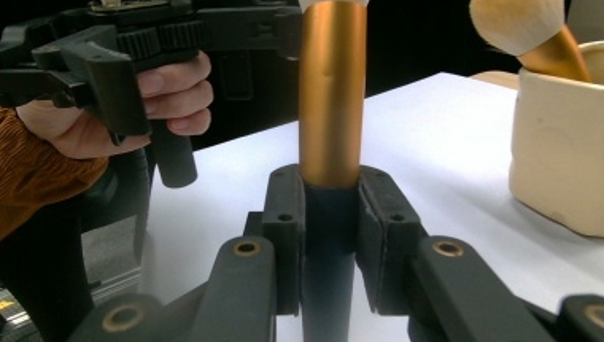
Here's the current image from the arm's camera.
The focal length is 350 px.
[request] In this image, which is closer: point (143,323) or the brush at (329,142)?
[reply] Point (143,323)
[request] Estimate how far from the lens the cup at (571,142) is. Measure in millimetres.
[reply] 217 mm
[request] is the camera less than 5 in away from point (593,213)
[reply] No
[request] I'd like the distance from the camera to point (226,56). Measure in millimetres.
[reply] 191 mm
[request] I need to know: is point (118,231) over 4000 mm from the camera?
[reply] No
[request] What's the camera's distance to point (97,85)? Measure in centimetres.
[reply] 9.6 cm
